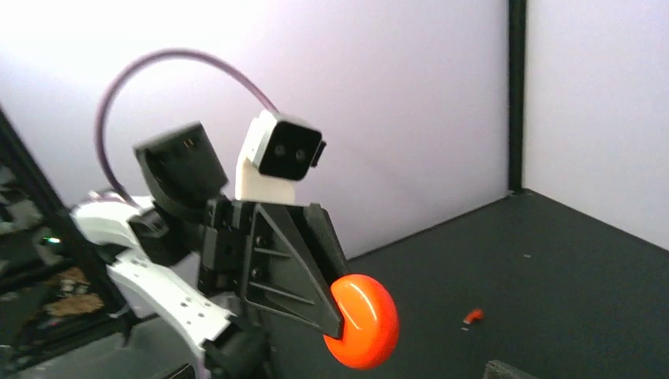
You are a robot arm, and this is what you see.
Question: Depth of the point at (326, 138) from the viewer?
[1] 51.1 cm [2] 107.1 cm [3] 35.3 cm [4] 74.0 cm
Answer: 4

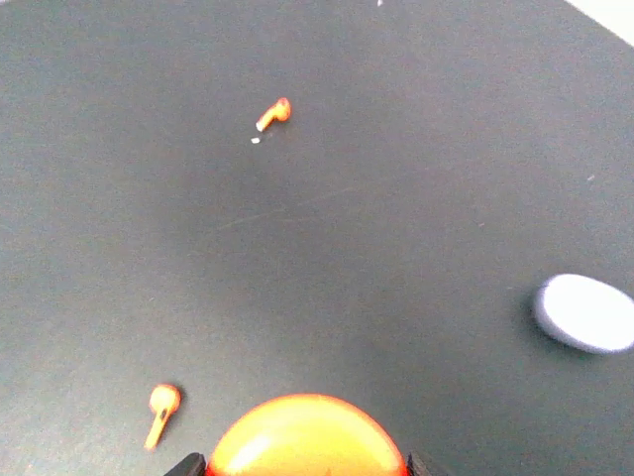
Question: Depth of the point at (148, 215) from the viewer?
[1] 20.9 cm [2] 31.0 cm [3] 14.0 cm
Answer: 2

